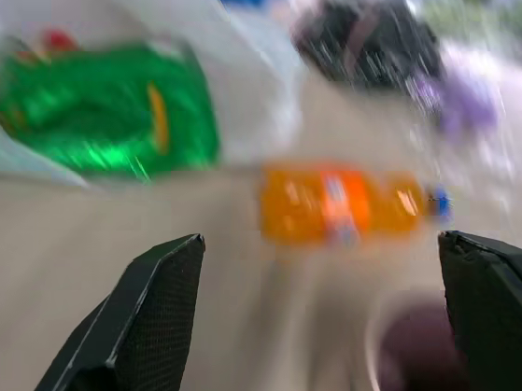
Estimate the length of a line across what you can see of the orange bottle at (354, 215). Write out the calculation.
Physical size ~ 5.5 cm
Endpoints: (354, 170), (354, 241)
Size in pixels = 241 - 170 = 71 px
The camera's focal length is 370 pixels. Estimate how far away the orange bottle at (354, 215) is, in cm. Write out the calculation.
Depth = focal length * physical size / size in pixels = 370 * 5.5 / 71 = 28.7 cm
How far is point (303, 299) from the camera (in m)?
0.259
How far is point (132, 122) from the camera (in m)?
0.270
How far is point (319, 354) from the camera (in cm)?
23.8
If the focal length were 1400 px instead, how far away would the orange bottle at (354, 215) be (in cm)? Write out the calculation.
Depth = focal length * physical size / size in pixels = 1400 * 5.5 / 71 = 108.5 cm
